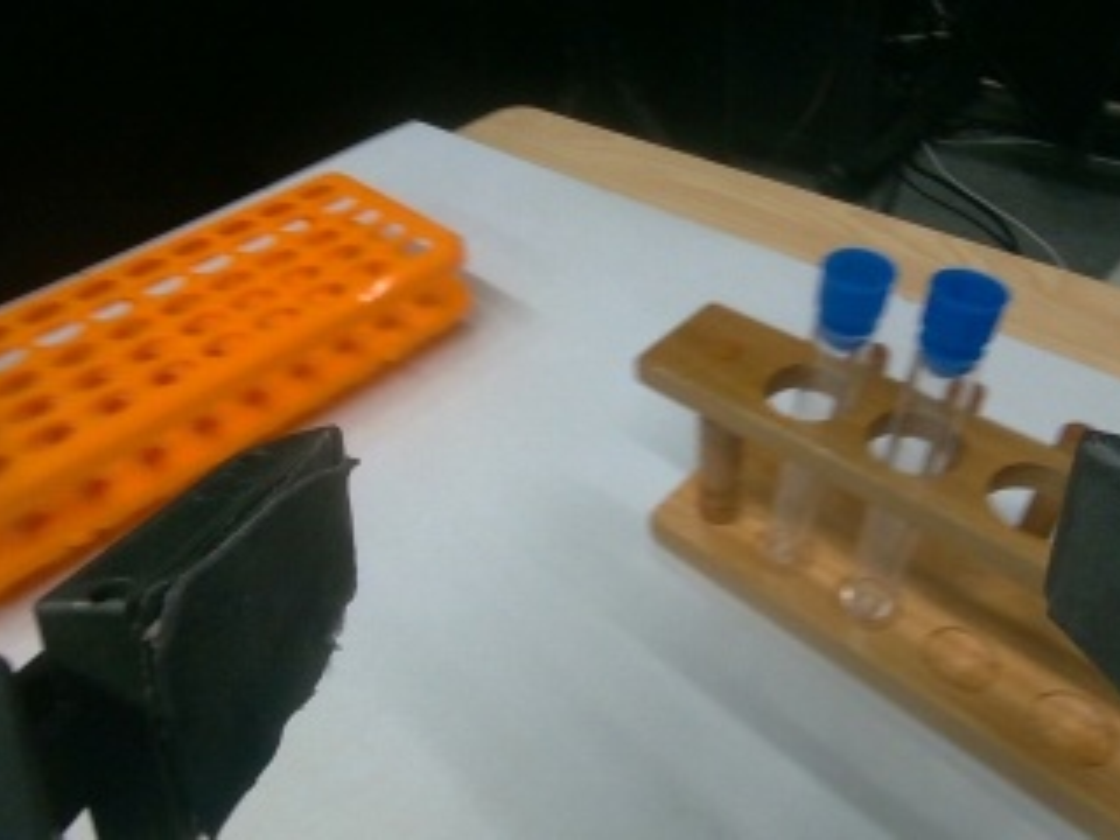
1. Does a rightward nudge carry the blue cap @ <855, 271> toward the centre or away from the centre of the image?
away from the centre
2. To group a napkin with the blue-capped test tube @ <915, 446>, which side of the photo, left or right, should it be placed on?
right
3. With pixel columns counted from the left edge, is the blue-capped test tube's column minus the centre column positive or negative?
positive
